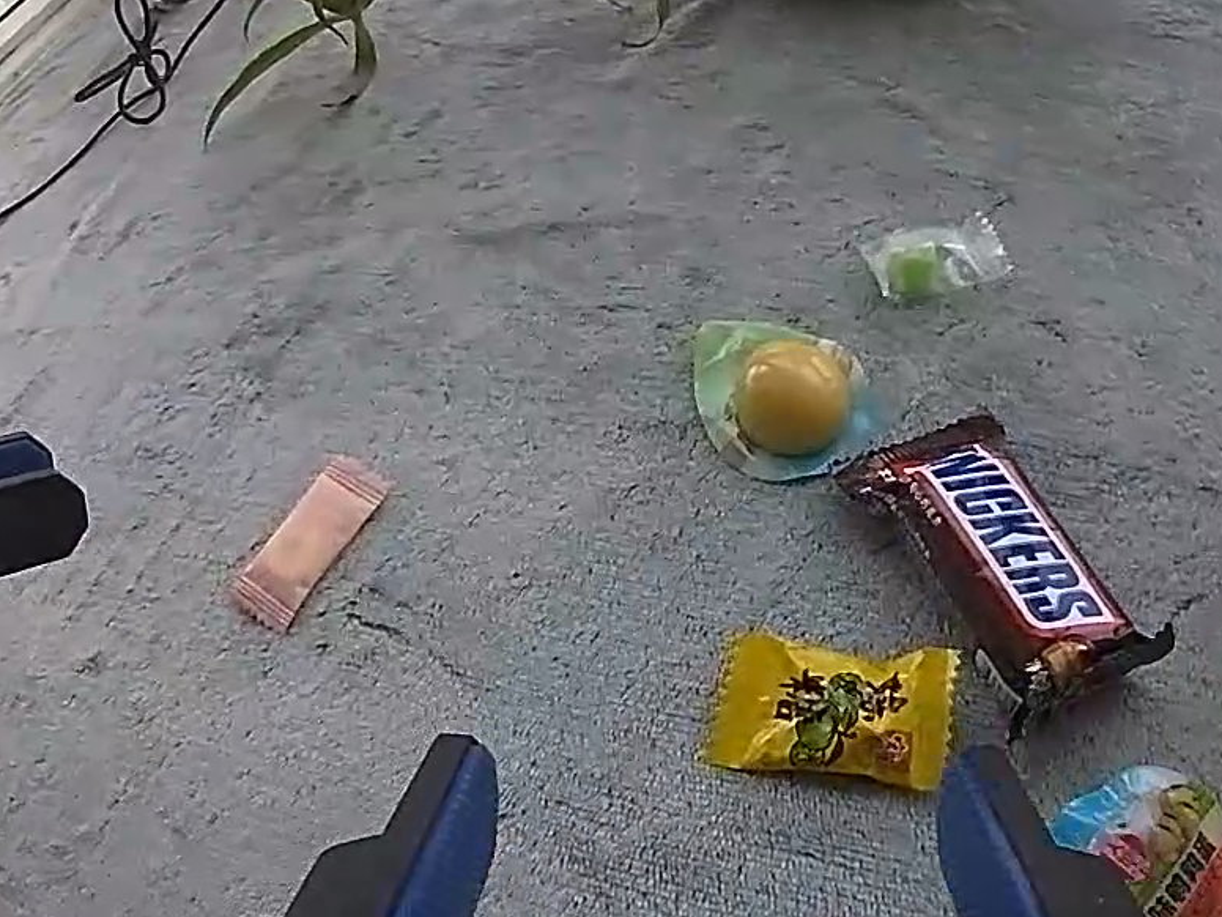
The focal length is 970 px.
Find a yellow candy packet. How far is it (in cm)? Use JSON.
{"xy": [833, 711], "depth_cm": 18.4}
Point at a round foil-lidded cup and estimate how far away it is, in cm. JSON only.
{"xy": [1161, 848], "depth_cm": 14.9}
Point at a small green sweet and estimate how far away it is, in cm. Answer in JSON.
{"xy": [928, 262], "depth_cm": 24.3}
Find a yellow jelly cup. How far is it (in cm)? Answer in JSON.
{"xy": [786, 399], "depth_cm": 22.1}
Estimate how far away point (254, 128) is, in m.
0.371
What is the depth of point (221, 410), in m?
0.276
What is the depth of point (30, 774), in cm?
21.6
